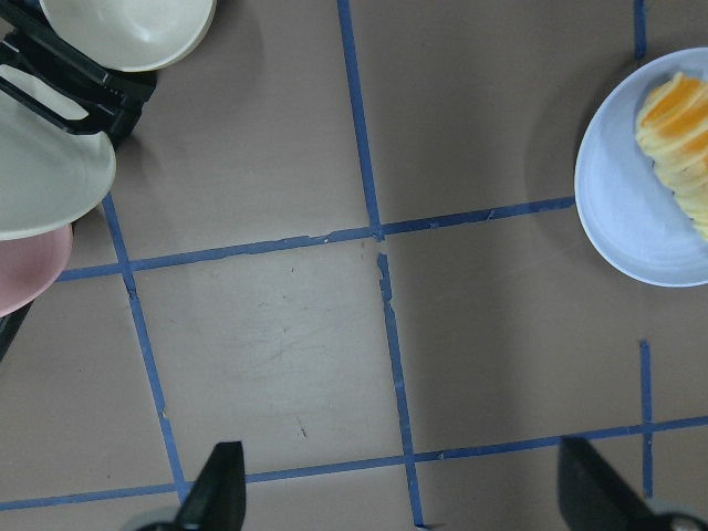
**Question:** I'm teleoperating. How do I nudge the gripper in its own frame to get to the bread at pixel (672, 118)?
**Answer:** Right by 236 mm / up by 148 mm / forward by 258 mm.

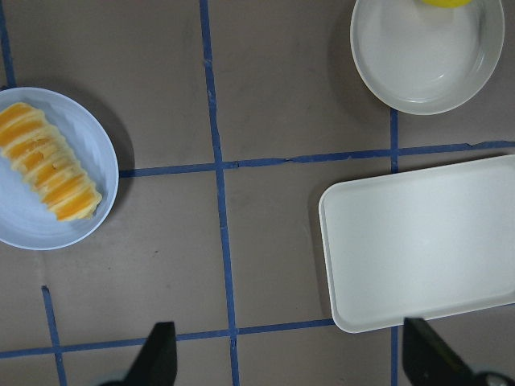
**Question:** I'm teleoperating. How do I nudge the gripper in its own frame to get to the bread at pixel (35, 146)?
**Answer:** Left by 273 mm / up by 86 mm / forward by 280 mm.

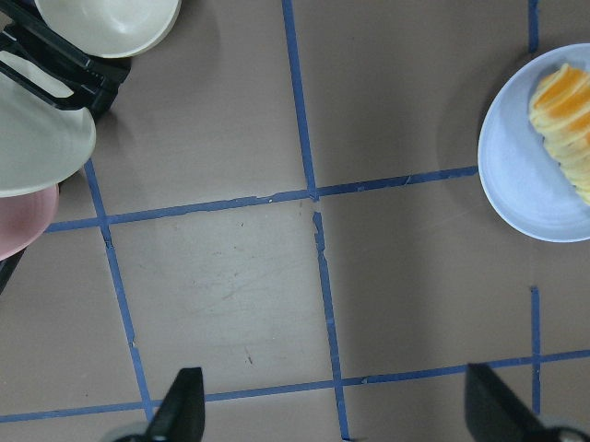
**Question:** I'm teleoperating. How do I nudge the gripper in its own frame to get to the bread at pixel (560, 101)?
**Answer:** Right by 237 mm / up by 146 mm / forward by 259 mm.

